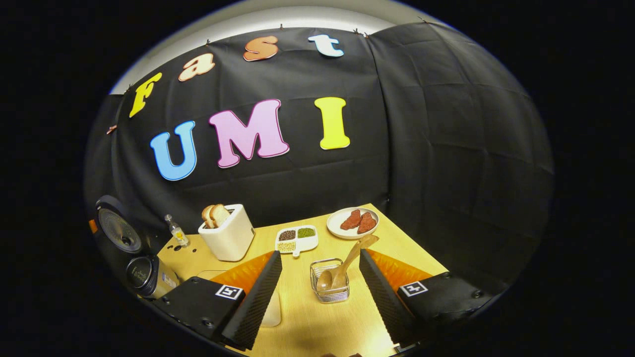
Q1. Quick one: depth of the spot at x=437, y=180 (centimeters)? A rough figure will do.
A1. Estimated at 69 centimeters.

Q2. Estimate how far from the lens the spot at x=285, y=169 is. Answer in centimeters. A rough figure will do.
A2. About 77 centimeters from the camera.

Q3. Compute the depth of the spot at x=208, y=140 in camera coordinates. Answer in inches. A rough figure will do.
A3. The depth is 24 inches.

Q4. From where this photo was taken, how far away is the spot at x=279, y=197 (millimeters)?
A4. 791 millimeters.

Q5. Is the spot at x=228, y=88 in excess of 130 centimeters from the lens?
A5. Nope.

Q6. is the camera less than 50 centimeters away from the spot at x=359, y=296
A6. Yep.

